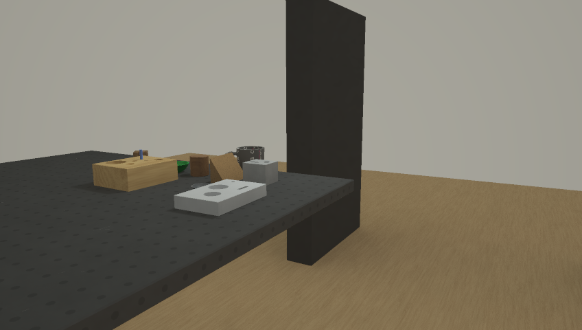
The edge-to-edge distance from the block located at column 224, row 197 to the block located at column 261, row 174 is 7.3 cm.
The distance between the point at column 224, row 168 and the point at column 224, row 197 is 24.1 cm.
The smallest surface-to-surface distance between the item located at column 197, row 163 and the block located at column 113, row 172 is 4.3 cm.
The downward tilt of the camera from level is 10 degrees.
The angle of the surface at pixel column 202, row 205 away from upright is 0 degrees.
